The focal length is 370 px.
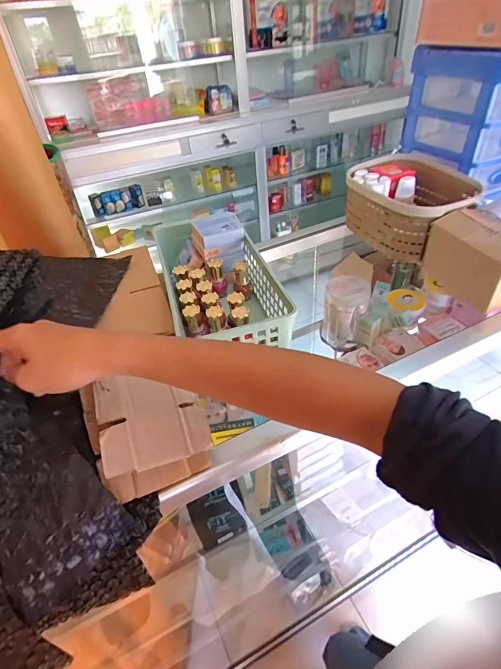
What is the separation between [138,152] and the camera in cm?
164.1

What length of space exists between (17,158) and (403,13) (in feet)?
7.47

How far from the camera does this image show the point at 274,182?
6.562 ft

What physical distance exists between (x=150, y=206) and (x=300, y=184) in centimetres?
81.0

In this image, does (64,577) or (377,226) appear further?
(377,226)

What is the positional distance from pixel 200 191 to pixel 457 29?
1.43 m

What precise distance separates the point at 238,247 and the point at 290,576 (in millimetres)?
887

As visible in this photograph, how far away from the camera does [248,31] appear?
1.78m

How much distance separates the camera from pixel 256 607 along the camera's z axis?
99.2 cm

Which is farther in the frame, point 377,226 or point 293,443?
point 377,226

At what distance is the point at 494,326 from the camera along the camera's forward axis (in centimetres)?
51.0

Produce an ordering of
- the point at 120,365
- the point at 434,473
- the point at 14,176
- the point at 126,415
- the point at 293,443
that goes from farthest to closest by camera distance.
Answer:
the point at 14,176, the point at 293,443, the point at 126,415, the point at 120,365, the point at 434,473

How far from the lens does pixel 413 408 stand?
10.33 inches

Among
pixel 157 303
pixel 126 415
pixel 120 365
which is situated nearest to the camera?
pixel 120 365

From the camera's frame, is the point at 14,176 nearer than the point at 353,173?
Yes

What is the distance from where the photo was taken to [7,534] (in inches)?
11.24

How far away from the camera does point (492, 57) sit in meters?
0.53

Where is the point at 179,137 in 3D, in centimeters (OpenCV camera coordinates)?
(-31.2, -86.6, 160.9)

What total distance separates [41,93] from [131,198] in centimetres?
57.7

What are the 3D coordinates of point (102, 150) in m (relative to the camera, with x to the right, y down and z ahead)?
(-0.653, -0.813, 1.608)

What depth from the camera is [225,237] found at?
0.54 meters

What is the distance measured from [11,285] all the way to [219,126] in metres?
1.56

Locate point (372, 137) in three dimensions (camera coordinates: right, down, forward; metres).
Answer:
(0.726, -1.171, 2.180)
